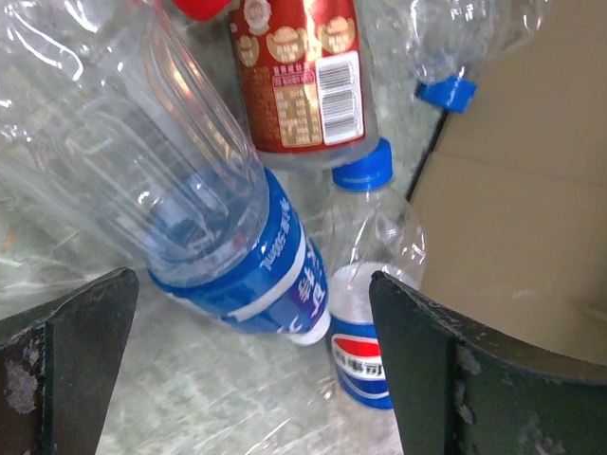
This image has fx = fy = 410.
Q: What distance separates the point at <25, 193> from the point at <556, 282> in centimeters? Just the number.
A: 24.8
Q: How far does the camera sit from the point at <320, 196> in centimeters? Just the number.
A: 24.6
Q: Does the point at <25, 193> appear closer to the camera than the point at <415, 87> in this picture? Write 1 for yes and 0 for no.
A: 1
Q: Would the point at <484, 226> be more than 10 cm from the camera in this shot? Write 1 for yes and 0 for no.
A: 1
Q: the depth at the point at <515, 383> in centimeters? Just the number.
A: 6.4
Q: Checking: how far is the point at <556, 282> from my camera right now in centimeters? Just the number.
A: 21.8
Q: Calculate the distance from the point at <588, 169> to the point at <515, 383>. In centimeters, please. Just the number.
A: 19.2
